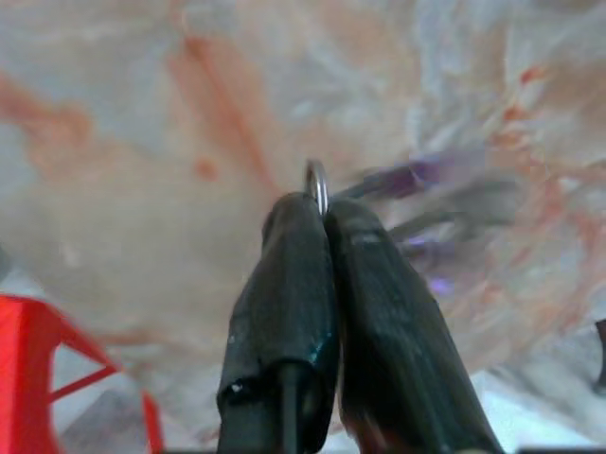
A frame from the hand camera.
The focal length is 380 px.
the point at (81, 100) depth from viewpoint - 5.8 in.
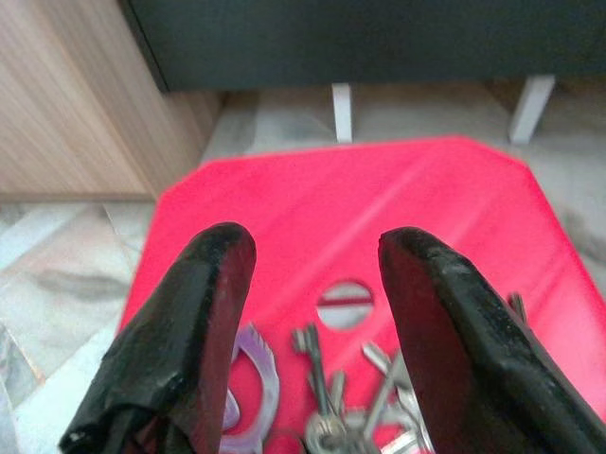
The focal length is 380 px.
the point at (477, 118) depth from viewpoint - 37.0 in.
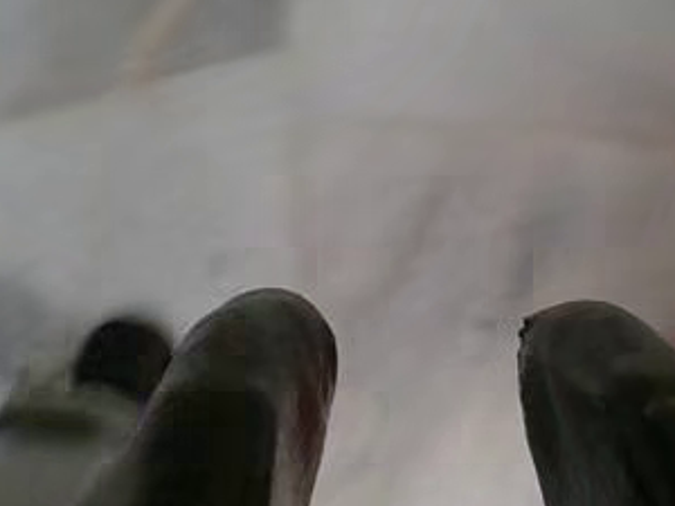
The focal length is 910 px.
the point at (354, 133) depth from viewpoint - 25.5 in.
